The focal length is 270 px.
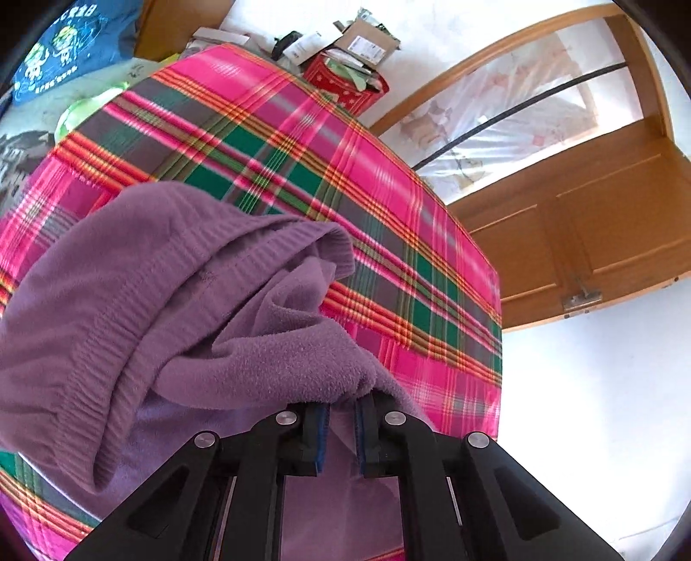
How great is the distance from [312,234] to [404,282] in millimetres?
175

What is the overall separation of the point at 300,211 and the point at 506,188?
1.59 meters

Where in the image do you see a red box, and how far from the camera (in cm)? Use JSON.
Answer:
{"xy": [341, 82], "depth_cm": 68.7}

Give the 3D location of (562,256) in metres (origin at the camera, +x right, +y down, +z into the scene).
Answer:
(0.945, -0.177, 0.861)

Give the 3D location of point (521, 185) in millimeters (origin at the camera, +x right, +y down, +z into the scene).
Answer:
(1043, -663, 1216)

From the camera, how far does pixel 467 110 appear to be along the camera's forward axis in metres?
1.07

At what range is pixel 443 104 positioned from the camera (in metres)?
1.08

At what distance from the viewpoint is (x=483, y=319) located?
0.47 m

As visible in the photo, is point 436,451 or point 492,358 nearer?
point 436,451

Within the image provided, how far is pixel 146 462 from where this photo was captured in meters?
0.10

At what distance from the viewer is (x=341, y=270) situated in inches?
8.23

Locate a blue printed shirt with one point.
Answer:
(69, 48)

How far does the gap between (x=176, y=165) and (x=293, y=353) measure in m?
0.20

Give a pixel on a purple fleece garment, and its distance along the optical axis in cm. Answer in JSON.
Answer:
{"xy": [151, 281], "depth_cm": 11.3}

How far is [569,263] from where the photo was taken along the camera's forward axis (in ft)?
2.69

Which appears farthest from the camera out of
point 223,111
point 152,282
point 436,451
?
point 223,111

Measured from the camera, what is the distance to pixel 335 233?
20.0 cm

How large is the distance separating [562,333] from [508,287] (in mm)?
370

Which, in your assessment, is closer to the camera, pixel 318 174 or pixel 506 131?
pixel 318 174

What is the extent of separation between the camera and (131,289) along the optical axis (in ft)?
0.35
